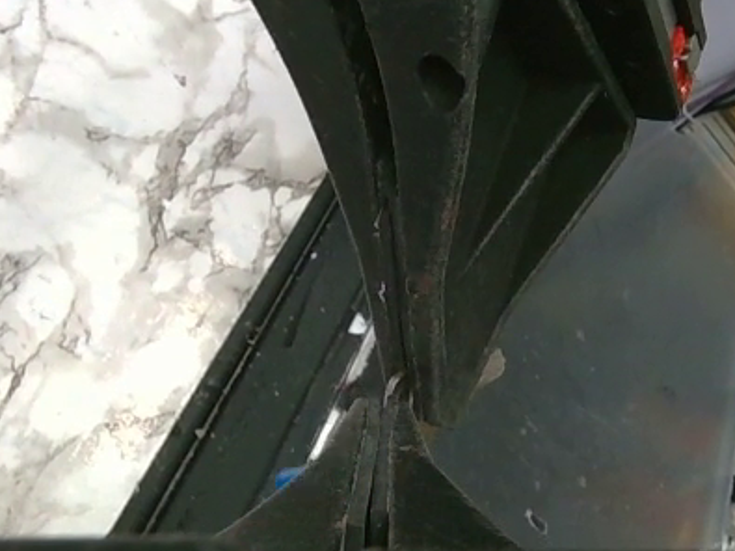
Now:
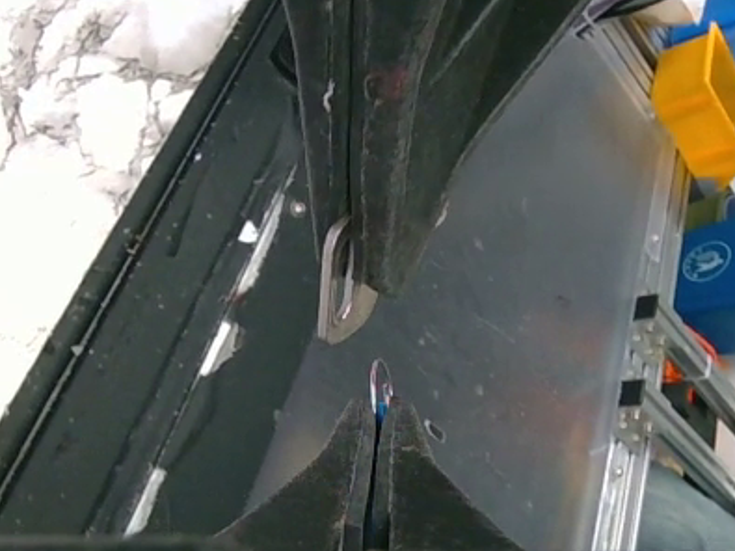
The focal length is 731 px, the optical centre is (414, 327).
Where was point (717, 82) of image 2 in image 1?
out of view
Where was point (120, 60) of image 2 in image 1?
[248, 171]
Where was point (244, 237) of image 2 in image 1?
[354, 329]
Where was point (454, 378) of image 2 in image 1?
[556, 469]
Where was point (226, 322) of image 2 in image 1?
[335, 410]
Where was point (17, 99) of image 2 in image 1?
[161, 208]
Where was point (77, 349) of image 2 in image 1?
[200, 432]
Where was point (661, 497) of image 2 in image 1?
out of view
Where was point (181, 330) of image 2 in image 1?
[294, 416]
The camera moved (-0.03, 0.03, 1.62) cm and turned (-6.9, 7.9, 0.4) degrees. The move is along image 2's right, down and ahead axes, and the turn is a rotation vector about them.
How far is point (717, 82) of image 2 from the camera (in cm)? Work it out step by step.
Match in image 1: out of view, so can't triangulate
Estimated depth: about 96.8 cm
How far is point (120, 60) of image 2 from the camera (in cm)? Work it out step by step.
Match in image 1: (248, 171)
Lens distortion: small
Without the rotation = (248, 171) rotated by (6.9, -7.9, -0.4) degrees = (128, 68)
Shift in x = 128 - 120 = 8 px, too small to triangulate
Estimated depth: about 41.4 cm
